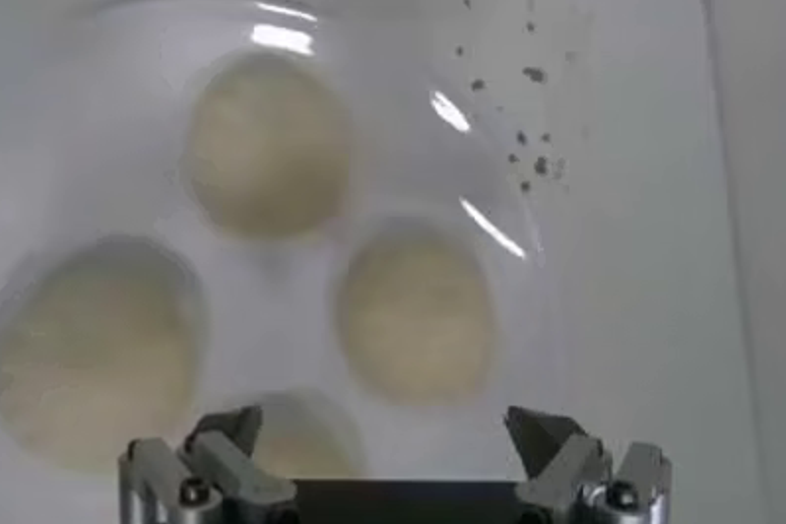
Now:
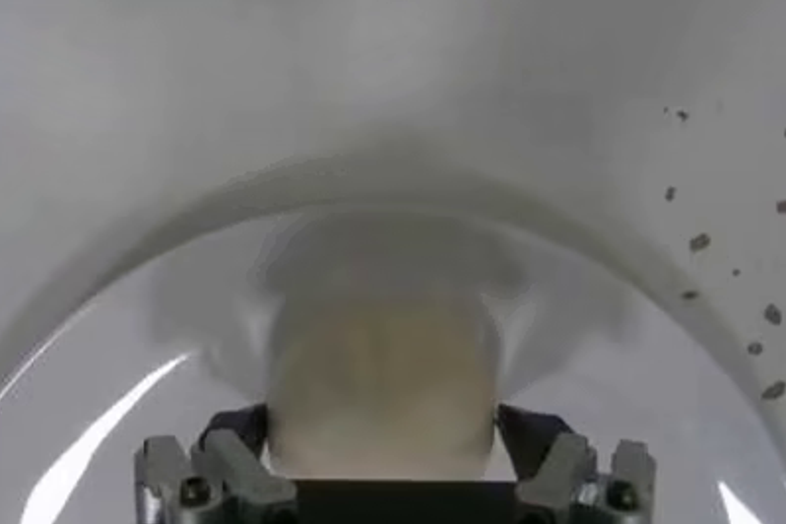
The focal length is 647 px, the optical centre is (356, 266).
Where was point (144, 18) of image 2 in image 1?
out of view
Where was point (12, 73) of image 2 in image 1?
out of view
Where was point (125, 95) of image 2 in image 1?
out of view
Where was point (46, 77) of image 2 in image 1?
out of view
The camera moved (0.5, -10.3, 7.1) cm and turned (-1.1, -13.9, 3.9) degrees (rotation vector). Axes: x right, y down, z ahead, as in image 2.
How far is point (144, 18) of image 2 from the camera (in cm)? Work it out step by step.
In image 1: out of view, so can't triangulate
Depth ≈ 23.9 cm
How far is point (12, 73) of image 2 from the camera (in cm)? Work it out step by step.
In image 1: out of view, so can't triangulate
Depth ≈ 23.6 cm
